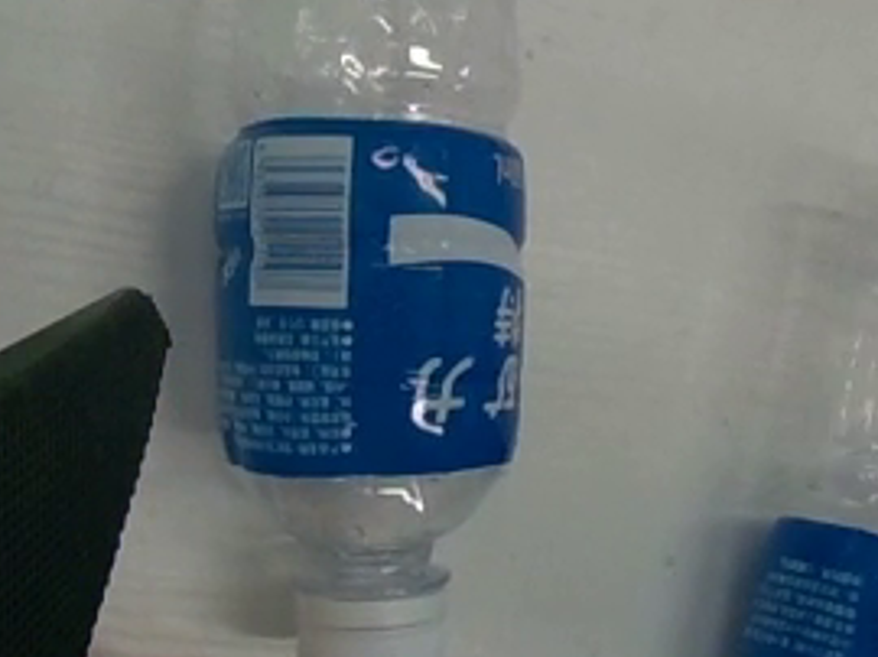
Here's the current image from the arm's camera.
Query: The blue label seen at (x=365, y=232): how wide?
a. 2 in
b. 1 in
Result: a
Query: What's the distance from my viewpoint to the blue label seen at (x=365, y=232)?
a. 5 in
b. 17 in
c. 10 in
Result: c
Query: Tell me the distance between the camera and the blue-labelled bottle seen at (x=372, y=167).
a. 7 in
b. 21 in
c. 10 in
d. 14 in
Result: c
